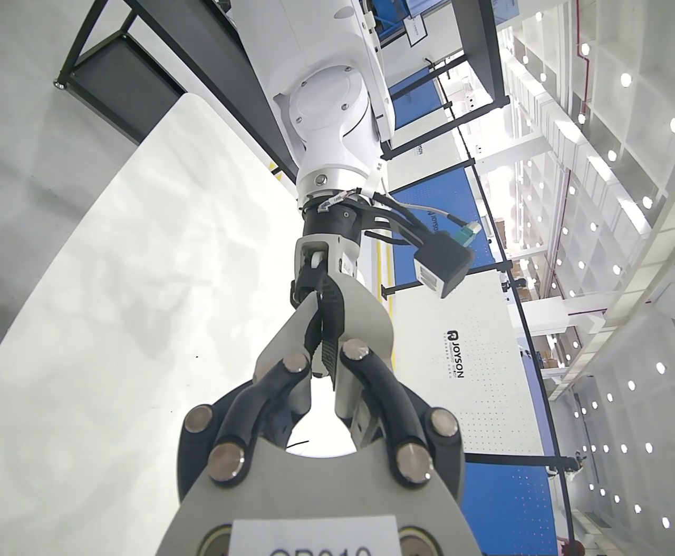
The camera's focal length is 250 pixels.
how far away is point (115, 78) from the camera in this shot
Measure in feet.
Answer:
2.6
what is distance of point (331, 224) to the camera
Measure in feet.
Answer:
0.7
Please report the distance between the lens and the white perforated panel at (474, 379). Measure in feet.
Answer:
4.8
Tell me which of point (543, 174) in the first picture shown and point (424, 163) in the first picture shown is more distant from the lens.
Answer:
point (543, 174) in the first picture shown
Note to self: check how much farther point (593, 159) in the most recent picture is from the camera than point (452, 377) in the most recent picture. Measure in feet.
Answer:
6.9
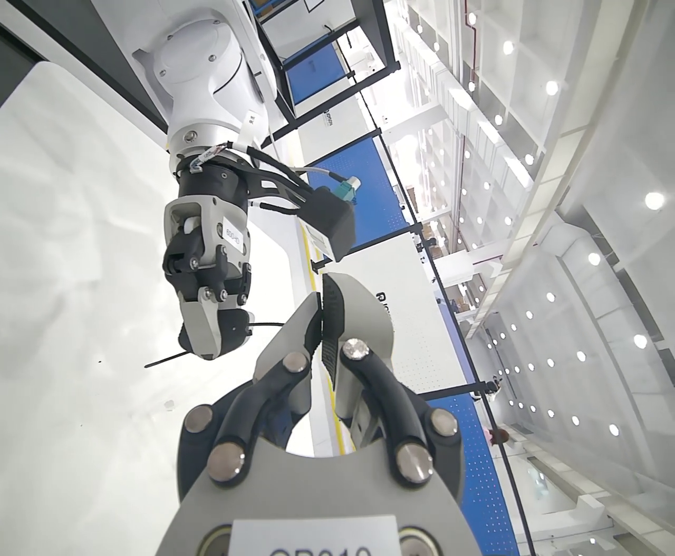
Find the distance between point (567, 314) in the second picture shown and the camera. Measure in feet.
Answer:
14.1
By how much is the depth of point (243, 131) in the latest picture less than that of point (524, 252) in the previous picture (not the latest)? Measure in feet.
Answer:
16.6
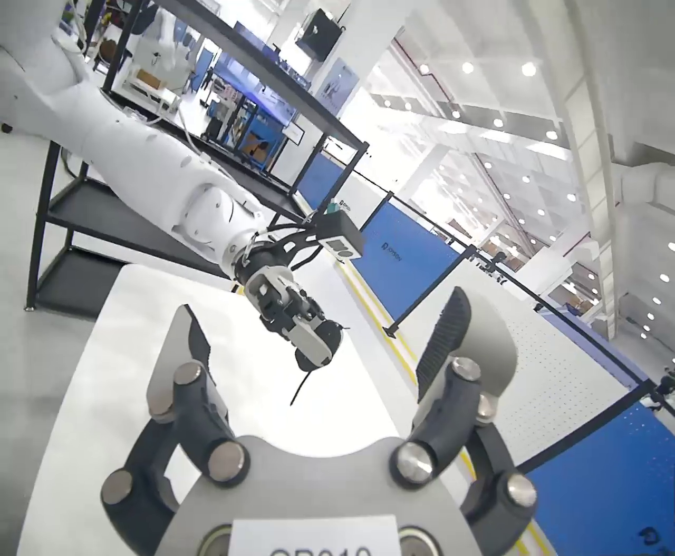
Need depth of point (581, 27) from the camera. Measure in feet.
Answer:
7.9
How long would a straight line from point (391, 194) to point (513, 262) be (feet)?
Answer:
15.9
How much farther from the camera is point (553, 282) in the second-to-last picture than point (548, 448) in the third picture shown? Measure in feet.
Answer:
10.8
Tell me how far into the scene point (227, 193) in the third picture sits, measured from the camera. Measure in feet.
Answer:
1.1
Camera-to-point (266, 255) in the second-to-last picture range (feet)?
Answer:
2.0
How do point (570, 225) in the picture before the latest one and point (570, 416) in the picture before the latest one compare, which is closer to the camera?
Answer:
point (570, 225) in the picture before the latest one
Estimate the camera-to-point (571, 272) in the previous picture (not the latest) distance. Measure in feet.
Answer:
13.4
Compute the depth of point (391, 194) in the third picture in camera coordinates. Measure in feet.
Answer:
7.4
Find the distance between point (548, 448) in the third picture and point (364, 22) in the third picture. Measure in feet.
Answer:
11.7
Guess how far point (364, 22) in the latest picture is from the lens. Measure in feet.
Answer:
7.9
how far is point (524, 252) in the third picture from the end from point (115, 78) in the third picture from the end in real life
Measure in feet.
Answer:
21.5
